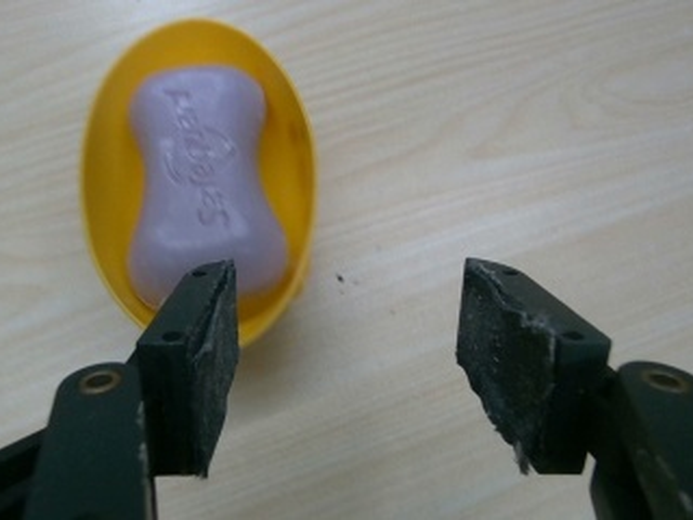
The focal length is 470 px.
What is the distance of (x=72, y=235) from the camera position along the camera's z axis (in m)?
0.193

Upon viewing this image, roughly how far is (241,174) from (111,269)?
0.169 feet

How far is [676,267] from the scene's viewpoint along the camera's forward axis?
0.738 feet

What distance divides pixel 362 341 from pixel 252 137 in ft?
0.297

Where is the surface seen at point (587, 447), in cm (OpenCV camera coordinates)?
(3.6, 2.8, 7.3)

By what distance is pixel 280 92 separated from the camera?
0.170 m

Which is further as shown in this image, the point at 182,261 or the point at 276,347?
the point at 276,347

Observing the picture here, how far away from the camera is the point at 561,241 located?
0.222 metres

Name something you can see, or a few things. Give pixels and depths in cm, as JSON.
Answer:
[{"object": "dish", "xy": [293, 152], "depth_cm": 17.2}]

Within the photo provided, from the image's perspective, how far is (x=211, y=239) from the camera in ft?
0.452

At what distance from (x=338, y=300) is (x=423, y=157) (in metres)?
0.085

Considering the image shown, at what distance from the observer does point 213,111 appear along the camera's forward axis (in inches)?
5.96

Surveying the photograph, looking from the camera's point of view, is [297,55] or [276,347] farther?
[297,55]

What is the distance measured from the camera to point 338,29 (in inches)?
10.16

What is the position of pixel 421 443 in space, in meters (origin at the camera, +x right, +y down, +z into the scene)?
(0.028, 0.069, 0.180)

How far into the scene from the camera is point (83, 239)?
0.193 meters

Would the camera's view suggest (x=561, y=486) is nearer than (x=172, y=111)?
No

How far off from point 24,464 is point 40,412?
12.9 cm
